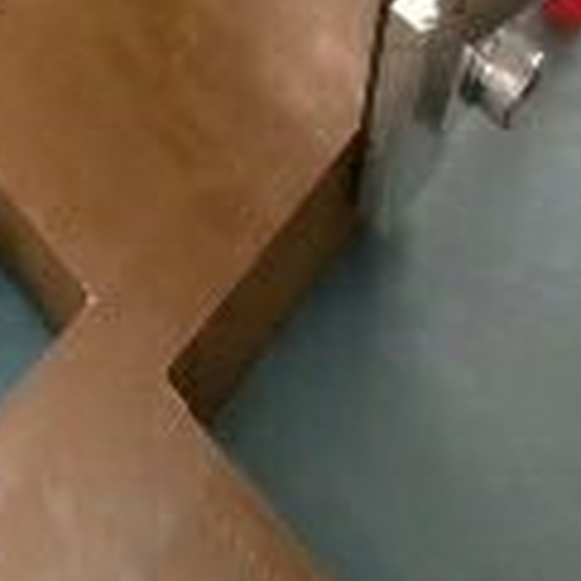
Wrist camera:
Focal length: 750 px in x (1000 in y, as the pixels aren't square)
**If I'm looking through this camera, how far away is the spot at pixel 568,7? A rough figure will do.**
7 in.

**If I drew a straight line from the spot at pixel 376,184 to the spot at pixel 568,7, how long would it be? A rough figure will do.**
3 in.

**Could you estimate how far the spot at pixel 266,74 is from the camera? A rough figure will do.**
5 in.

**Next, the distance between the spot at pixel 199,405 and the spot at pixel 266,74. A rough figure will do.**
2 in.

